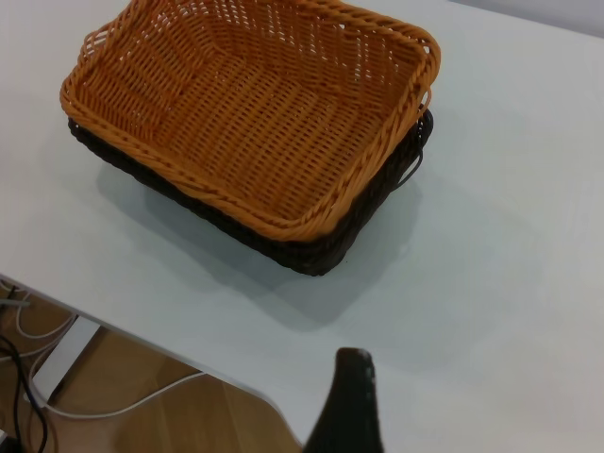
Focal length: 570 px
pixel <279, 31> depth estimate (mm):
531
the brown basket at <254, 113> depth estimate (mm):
560
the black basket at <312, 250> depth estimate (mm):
431
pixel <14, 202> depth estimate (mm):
591
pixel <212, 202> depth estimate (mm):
420
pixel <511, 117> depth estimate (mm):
622
